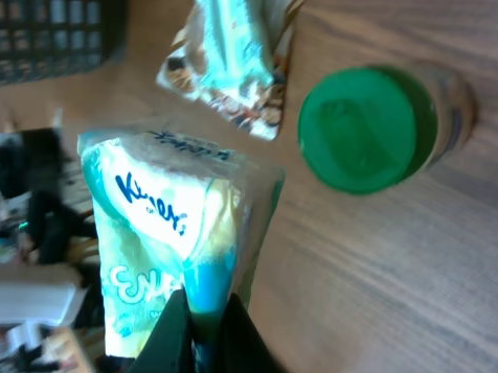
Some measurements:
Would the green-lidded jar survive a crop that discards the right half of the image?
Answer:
No
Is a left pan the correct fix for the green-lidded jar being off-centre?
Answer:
No
